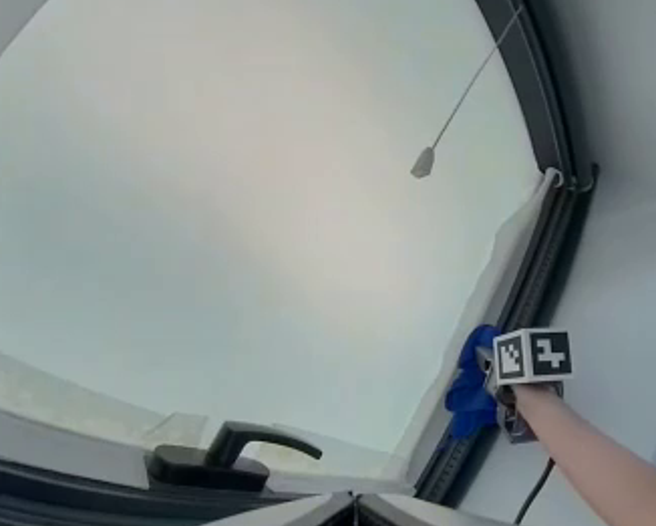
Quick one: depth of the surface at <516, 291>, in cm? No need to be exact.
Depth: 51 centimetres.
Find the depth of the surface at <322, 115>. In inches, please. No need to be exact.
Approximately 11 inches.
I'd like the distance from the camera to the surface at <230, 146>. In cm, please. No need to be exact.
Close to 24 centimetres.
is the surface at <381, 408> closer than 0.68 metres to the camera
yes
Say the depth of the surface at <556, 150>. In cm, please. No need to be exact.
Close to 50 centimetres.
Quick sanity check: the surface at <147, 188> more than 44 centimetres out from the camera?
no
